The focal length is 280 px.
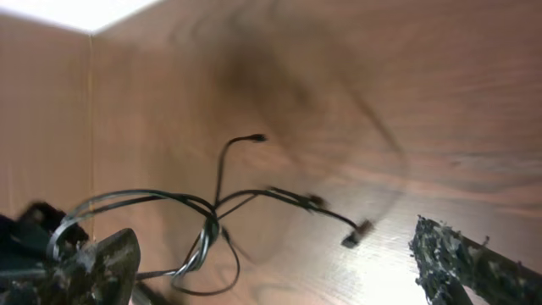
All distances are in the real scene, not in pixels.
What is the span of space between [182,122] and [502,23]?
53.9 cm

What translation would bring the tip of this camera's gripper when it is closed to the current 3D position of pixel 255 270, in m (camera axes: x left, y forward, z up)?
(0.023, 0.384, -0.174)

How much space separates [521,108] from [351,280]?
0.879 ft

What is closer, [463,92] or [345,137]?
[463,92]

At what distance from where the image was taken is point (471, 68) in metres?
0.27

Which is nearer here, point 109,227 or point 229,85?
point 229,85

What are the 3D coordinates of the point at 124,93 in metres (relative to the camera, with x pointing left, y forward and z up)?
(0.418, 0.790, 0.167)

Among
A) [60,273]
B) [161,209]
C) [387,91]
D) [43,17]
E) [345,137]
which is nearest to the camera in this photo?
[60,273]

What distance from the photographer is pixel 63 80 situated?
89.2 cm

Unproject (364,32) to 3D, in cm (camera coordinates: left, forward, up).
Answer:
(-11.8, 33.6, 14.6)

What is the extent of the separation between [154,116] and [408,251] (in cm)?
61.3

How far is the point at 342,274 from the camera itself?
0.37 meters

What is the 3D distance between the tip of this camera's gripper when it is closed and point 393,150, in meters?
0.27

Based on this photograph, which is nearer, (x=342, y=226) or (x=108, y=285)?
(x=108, y=285)

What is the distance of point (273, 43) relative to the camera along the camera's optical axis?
1.406 feet

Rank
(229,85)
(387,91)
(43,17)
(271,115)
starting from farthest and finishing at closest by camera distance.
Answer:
(43,17) → (229,85) → (271,115) → (387,91)

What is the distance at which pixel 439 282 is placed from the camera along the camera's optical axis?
0.08m

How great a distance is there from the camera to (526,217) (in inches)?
9.79

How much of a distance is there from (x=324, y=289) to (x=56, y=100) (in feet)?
3.23

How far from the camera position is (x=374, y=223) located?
339 mm

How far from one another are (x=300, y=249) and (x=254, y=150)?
6.85 inches

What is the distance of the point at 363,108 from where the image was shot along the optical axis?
0.34 metres

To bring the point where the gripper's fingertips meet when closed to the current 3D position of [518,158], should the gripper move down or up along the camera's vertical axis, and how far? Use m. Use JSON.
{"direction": "up", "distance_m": 0.029}

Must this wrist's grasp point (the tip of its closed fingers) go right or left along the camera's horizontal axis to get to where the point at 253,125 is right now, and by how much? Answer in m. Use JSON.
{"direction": "left", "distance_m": 0.025}

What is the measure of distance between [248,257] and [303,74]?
0.33 metres

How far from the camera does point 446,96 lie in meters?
0.28

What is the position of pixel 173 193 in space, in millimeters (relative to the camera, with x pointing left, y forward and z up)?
(223, 642, -99)
